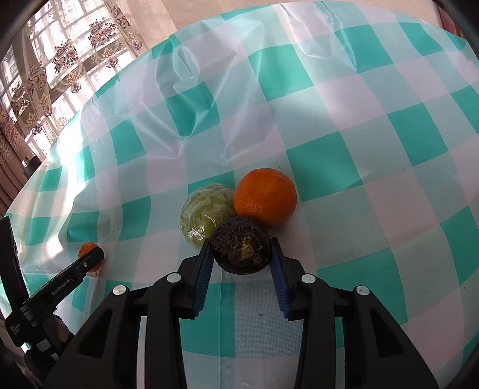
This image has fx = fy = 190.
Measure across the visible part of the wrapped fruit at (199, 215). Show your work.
True span: about 5.4 cm
Edges: (181, 233), (229, 188)
Apparent span = sqrt((229 - 181)^2 + (233 - 188)^2) = 66 px
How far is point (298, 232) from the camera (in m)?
0.129
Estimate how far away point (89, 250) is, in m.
0.167
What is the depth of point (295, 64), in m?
0.149
